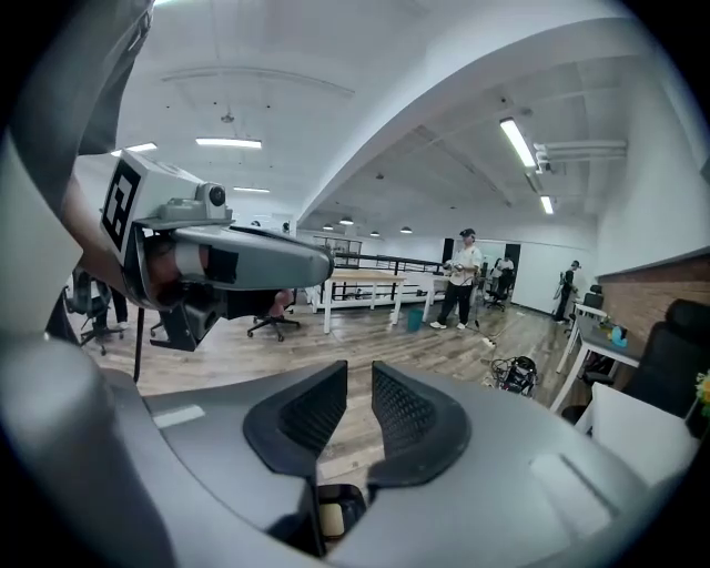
What is the distance between pixel (375, 243) and pixel (288, 335), measured point to point? Measure in m.
=> ~5.31 meters
How far off is pixel (464, 300) from whoever took this picture? Measure in m.
=> ~2.37 meters
Pixel (422, 303) vs pixel (494, 350): is the first one nearer the camera? Write 1 for yes and 0 for no.
=> 0
Which of pixel (454, 337) and pixel (375, 243) is at the greater distance from the camera?
=> pixel (375, 243)
Pick the farther one: pixel (288, 335) or pixel (254, 312).
=> pixel (288, 335)
Not the pixel distance, the real one: how far is pixel (494, 350) from pixel (464, 300)? Measure in m.
=> ~0.87 meters
